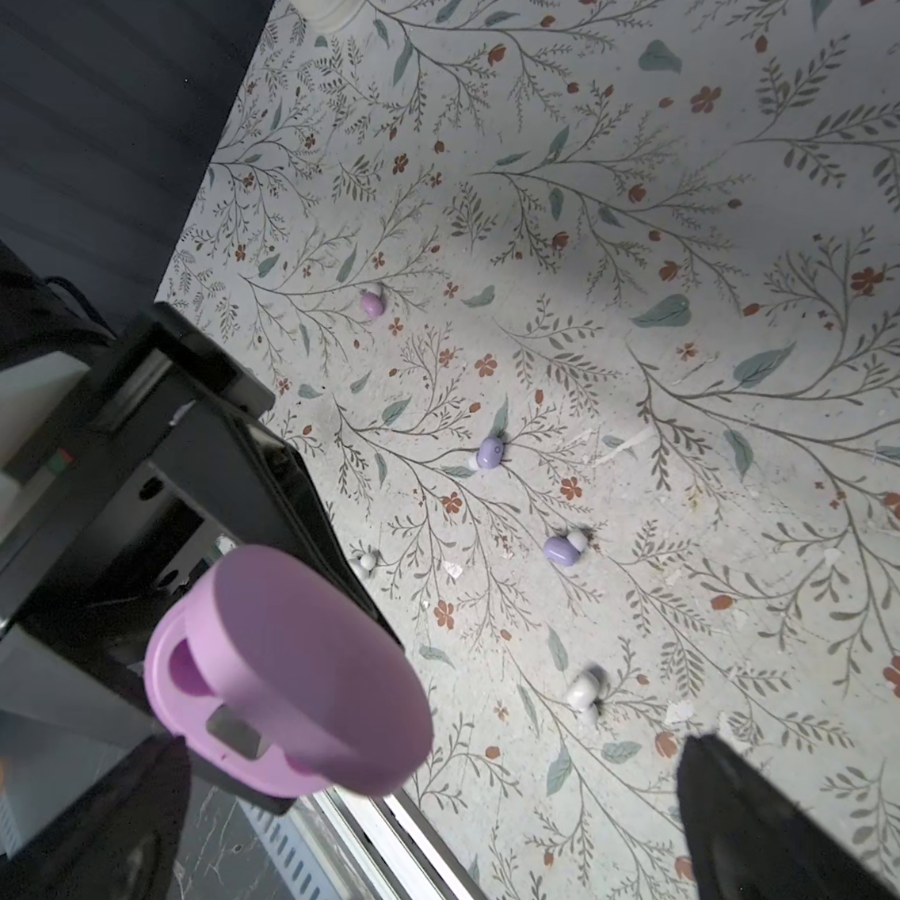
> If the items were numbered upward starting from the bottom of the picture, which of the pink earbud at pixel x=372, y=302 or the white earbud at pixel x=585, y=692 gets the larger number?
(A) the pink earbud
(B) the white earbud
(A) the pink earbud
> If the white earbud at pixel x=585, y=692 were pulled directly toward the pink earbud at pixel x=372, y=302, would it move to the left or right in the image?
(A) left
(B) right
(A) left
> If the white earbud at pixel x=585, y=692 were spun around to face directly toward the pink earbud at pixel x=372, y=302, which side of the picture would it be facing, left or right?
(A) right
(B) left
(B) left
